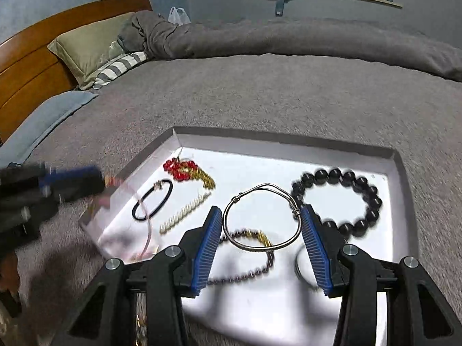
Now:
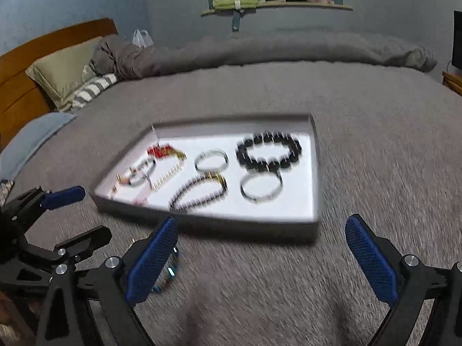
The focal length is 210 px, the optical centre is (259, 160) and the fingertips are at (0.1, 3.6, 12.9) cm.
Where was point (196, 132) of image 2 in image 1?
[231, 147]
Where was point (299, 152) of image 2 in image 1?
[379, 208]
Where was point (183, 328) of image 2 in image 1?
out of view
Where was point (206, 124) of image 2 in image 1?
[246, 139]
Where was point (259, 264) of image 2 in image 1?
out of view
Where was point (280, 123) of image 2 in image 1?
[351, 154]
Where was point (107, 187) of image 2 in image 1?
[104, 218]
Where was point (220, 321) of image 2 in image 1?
out of view
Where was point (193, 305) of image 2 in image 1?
out of view
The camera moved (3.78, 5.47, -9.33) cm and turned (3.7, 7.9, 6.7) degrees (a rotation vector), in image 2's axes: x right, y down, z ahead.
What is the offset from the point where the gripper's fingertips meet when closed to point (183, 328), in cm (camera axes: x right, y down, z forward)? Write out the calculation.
Match in image 1: out of view, so can't triangulate
Estimated depth ≈ 11.9 cm
Right of the camera ≈ -6.1 cm
Down from the camera ≈ 13.5 cm
Offset = (right, down, depth) − fingertips = (-6.1, 13.5, 11.9) − (0.1, 3.6, 12.9) = (-6.2, 9.9, -1.0) cm
Is that point where the fingertips would close? no
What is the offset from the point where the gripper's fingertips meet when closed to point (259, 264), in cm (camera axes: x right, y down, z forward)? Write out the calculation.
Match in image 1: out of view, so can't triangulate
Estimated depth ≈ 16.0 cm
Right of the camera ≈ 0.0 cm
Down from the camera ≈ 8.7 cm
Offset = (right, down, depth) − fingertips = (0.0, 8.7, 16.0) − (0.1, 3.6, 12.9) = (-0.1, 5.1, 3.1) cm
Is that point where the fingertips would close? no
